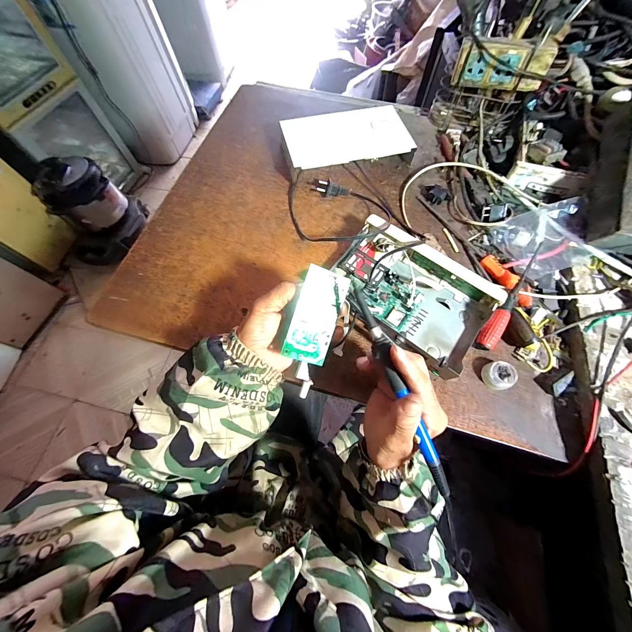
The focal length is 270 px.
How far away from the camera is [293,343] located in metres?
0.288

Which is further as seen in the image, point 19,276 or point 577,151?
point 19,276

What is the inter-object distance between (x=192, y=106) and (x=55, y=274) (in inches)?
52.52

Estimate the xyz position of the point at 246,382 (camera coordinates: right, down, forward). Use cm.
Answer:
(-7.3, 7.1, 28.3)

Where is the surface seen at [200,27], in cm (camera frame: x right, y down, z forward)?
(-77.9, -193.4, 179.3)

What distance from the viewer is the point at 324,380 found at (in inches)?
13.69

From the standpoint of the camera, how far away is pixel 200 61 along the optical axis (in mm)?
1905

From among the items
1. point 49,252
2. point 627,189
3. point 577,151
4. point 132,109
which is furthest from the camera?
point 132,109

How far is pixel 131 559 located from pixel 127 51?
2.004 m

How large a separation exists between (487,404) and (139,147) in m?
2.120

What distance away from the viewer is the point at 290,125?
1.603 feet

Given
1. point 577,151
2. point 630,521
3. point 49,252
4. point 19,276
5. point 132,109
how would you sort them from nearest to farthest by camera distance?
point 630,521 → point 577,151 → point 19,276 → point 49,252 → point 132,109

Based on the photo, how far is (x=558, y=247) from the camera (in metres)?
0.411

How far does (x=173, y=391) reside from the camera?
0.290m

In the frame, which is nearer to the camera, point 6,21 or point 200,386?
point 200,386

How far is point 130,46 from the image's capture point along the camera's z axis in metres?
1.311

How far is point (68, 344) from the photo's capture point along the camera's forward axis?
123.9cm

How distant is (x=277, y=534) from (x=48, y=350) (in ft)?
4.864

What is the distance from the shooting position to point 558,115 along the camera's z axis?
46.7 centimetres

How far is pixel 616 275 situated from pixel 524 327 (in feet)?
0.586

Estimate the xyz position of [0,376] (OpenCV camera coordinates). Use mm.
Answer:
(-1311, 251, 1110)

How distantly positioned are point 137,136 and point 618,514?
7.323 feet

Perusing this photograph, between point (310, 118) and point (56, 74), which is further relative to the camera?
point (56, 74)
